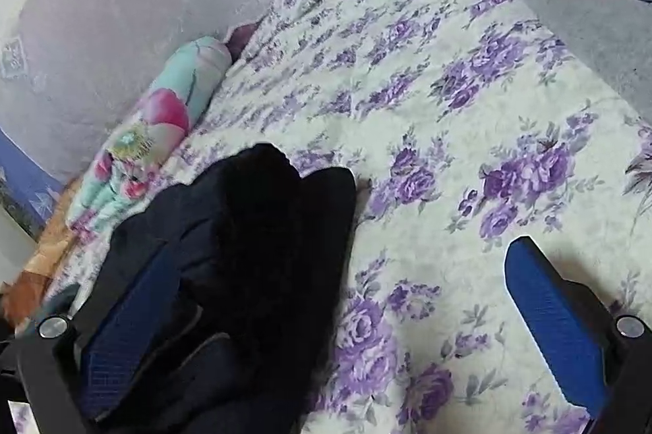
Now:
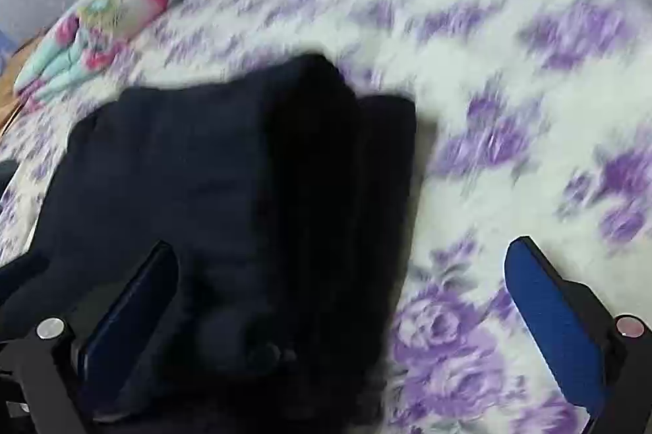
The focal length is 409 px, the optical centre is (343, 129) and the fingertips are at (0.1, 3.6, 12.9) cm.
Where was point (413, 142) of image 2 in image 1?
[354, 200]
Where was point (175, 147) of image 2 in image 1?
[171, 215]
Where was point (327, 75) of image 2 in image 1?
[275, 157]
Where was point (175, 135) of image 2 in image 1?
[170, 209]
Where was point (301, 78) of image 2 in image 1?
[256, 159]
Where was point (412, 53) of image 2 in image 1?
[358, 127]
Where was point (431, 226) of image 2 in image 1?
[358, 257]
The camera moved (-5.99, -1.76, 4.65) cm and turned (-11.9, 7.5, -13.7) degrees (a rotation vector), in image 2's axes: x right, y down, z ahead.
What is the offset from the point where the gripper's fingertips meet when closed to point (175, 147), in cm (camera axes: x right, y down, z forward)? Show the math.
In image 1: (171, 215)
Lens distortion: too large to triangulate
Estimated depth ~ 14.0 cm
Right of the camera ~ -6.1 cm
Down from the camera ~ 0.6 cm
Offset = (right, down, depth) - fingertips = (-6.1, 0.6, 14.0) - (0.1, 3.6, 12.9) = (-6.2, -3.0, 1.1) cm
Between the fingers? no
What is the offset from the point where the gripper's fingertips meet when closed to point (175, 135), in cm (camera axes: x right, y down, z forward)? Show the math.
In image 1: (170, 209)
Lens distortion: too large to triangulate
Estimated depth ~ 14.4 cm
Right of the camera ~ -6.3 cm
Down from the camera ~ 0.2 cm
Offset = (right, down, depth) - fingertips = (-6.3, 0.2, 14.4) - (0.1, 3.6, 12.9) = (-6.4, -3.4, 1.5) cm
Between the fingers? no
